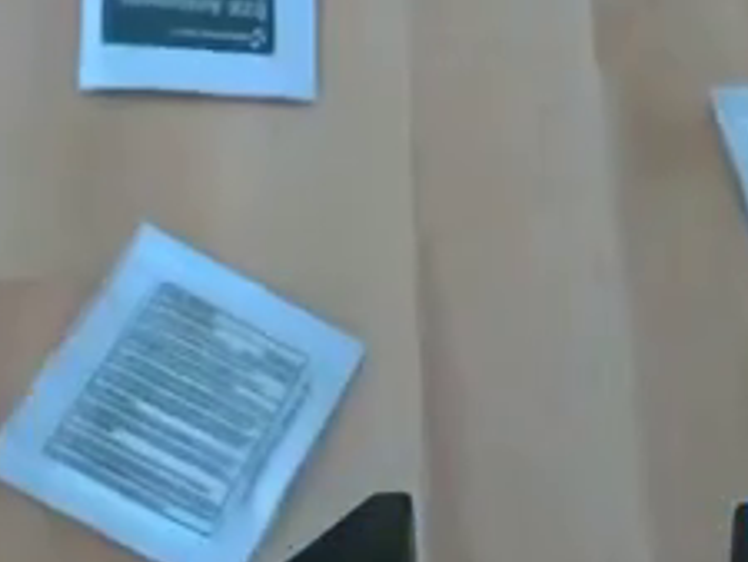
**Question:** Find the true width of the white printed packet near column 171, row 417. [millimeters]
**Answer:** It measures about 50mm.

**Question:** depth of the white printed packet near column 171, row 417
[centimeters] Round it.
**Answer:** It's 21cm away.

